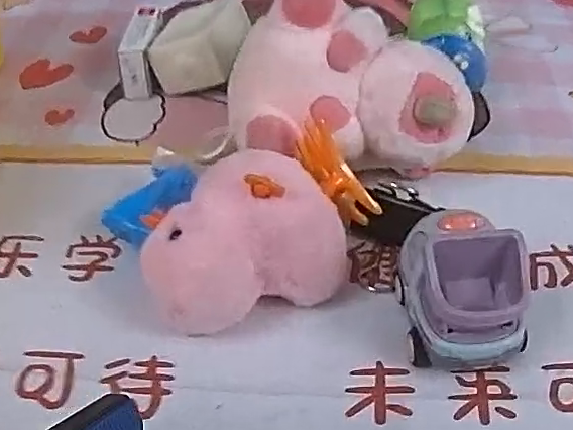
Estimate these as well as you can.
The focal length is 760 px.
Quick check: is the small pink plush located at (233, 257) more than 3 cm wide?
yes
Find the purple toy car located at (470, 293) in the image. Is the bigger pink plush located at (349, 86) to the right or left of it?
left
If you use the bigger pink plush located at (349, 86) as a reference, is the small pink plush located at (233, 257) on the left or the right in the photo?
left
